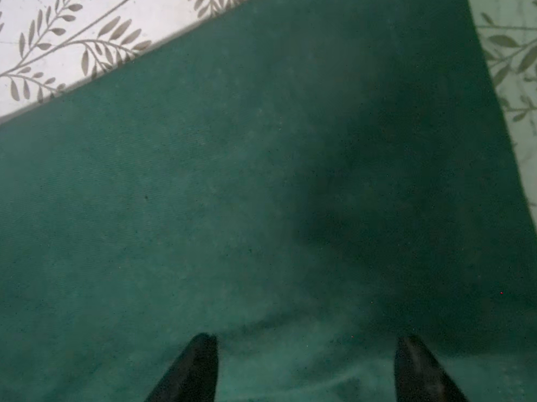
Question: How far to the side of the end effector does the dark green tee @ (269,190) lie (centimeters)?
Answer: left 1.2 cm

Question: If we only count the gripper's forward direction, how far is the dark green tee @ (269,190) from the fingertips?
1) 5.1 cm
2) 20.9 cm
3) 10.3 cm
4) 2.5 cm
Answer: 1) 5.1 cm

